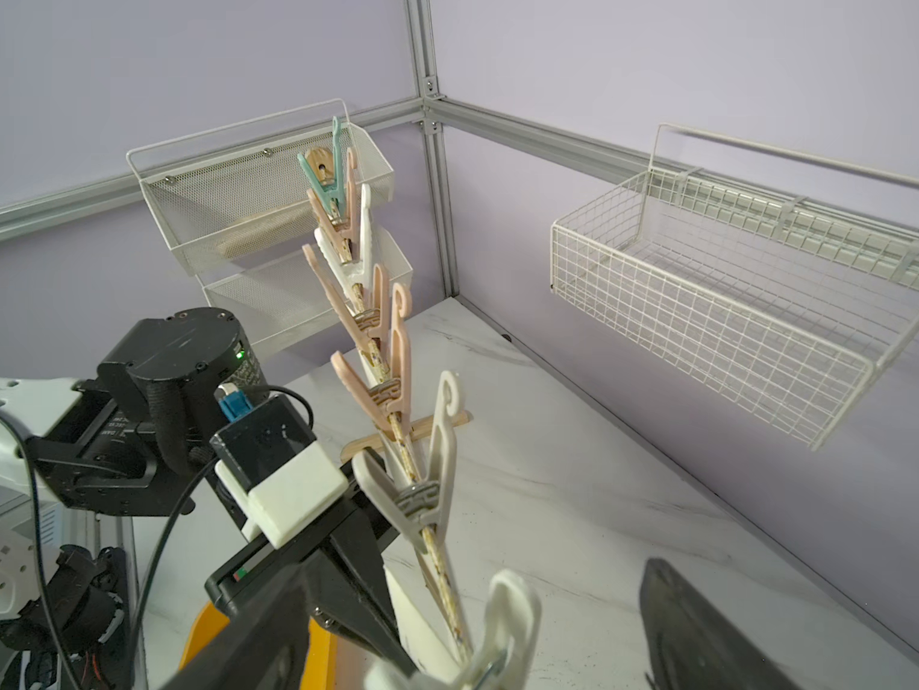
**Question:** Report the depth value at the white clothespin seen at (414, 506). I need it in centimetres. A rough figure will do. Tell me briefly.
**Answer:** Maybe 15 centimeters.

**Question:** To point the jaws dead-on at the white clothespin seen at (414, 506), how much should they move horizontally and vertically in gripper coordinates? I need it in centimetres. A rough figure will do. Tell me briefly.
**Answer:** Move the gripper 2 centimeters left and 3 centimeters down.

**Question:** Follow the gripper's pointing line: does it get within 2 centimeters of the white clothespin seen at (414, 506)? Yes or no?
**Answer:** No.

